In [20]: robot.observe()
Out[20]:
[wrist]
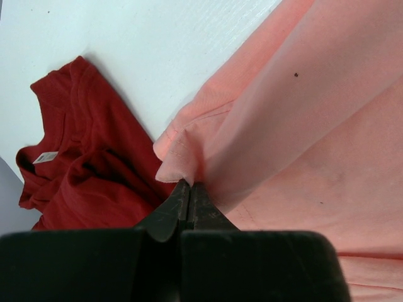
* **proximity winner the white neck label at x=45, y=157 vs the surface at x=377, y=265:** the surface at x=377, y=265
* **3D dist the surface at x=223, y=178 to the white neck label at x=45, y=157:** 220 mm
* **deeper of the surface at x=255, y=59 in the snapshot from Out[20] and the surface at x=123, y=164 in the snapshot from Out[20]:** the surface at x=123, y=164 in the snapshot from Out[20]
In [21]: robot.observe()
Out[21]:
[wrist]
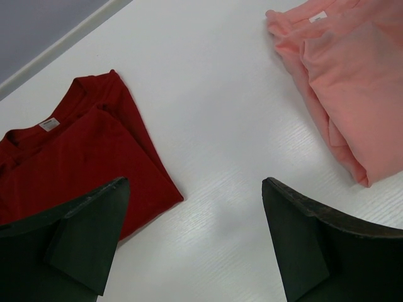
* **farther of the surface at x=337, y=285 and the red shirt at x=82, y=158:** the red shirt at x=82, y=158
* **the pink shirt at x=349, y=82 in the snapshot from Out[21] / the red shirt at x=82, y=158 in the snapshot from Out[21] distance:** 375 mm
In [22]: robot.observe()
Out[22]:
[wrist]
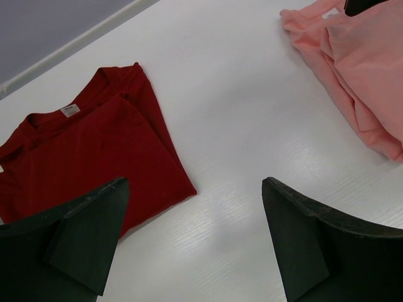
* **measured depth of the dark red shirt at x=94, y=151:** 368 mm
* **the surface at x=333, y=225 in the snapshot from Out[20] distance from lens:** 130 mm
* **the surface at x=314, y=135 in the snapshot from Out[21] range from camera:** 332 mm
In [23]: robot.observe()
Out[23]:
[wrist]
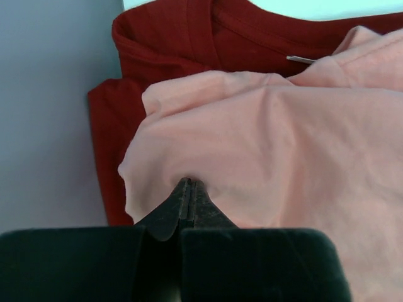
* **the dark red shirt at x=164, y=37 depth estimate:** 193 mm
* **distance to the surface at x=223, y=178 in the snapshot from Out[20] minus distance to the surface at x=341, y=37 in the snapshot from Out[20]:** 48 mm
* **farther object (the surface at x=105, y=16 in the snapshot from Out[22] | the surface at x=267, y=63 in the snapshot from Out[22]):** the surface at x=105, y=16 in the snapshot from Out[22]
